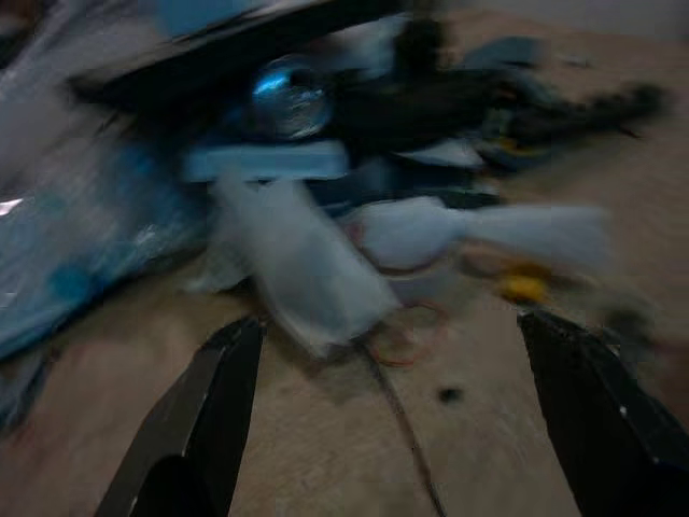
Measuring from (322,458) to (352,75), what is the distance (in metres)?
0.32

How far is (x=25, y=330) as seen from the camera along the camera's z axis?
0.25m

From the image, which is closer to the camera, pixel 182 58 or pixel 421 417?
pixel 421 417

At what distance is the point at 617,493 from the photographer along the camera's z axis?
7.1cm

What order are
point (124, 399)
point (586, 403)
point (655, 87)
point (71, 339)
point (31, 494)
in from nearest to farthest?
point (586, 403) → point (31, 494) → point (124, 399) → point (71, 339) → point (655, 87)

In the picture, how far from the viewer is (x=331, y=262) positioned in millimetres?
239

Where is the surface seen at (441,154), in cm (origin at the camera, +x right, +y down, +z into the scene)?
(7.3, -8.5, 34.7)

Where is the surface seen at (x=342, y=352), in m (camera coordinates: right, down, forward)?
(-0.004, 0.051, 0.245)

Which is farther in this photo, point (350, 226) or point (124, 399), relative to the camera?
point (350, 226)

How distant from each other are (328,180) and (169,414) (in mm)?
252

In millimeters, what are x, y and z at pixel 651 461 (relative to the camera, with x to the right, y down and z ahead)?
(44, 29, 64)

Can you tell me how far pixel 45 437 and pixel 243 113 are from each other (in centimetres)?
22.1

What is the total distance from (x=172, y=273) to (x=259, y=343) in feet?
0.73

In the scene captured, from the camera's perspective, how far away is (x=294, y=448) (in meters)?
0.20

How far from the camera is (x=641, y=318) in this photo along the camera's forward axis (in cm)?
24.6

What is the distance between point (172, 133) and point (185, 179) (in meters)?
0.04

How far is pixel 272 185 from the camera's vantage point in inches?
9.82

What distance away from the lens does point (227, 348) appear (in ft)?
0.28

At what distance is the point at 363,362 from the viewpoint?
0.24m

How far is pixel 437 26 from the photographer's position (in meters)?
0.46

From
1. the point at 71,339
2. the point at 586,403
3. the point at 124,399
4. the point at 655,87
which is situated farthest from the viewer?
the point at 655,87

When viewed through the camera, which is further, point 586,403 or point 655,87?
point 655,87

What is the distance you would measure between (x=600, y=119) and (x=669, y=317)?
8.03 inches
